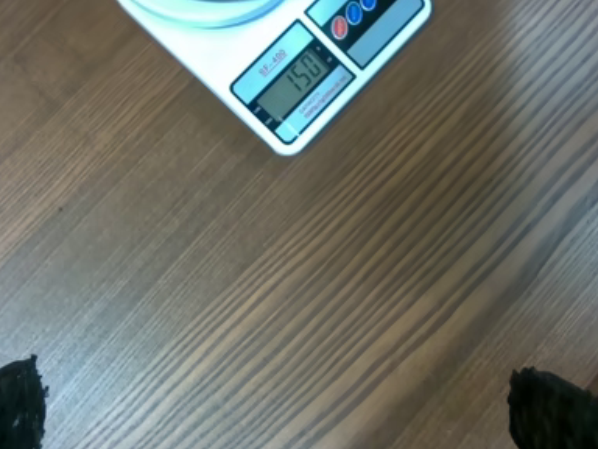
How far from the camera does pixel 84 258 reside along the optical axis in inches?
13.09

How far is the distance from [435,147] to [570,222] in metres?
0.108

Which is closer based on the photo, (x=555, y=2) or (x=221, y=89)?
(x=221, y=89)

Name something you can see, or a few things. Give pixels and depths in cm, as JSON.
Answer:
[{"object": "scale", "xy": [374, 2], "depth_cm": 33.9}]

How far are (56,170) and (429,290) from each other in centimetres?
26.4

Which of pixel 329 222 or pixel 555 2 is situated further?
pixel 555 2

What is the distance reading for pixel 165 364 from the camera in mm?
330

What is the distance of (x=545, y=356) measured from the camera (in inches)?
13.60

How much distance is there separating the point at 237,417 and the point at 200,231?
0.123m

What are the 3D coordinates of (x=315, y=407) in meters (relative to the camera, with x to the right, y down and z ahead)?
(0.010, 0.120, 0.334)

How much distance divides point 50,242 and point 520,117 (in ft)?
1.098

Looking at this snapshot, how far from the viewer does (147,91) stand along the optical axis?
1.126 ft

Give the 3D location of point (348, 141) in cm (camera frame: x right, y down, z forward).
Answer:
(3.4, -5.8, 34.9)

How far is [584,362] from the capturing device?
347mm

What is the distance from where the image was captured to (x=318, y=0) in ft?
1.092

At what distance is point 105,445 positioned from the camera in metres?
0.324

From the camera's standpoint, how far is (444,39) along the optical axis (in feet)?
1.177

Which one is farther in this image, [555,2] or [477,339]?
[555,2]
